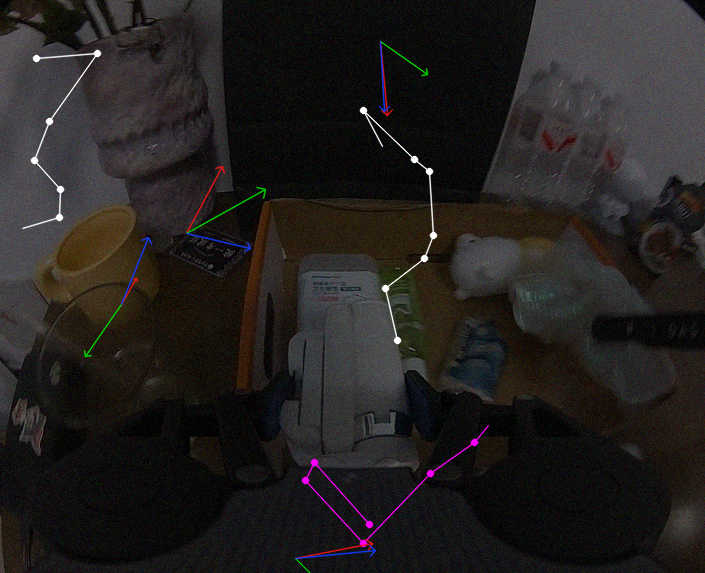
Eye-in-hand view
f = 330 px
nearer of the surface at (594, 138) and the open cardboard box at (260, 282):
the open cardboard box at (260, 282)
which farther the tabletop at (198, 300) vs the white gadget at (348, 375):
the tabletop
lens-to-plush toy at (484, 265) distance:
0.270 metres
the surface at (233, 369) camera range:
0.239 metres
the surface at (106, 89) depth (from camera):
0.176 metres
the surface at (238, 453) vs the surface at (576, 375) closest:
the surface at (238, 453)
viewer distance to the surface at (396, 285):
0.270 metres
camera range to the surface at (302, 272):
0.249 metres
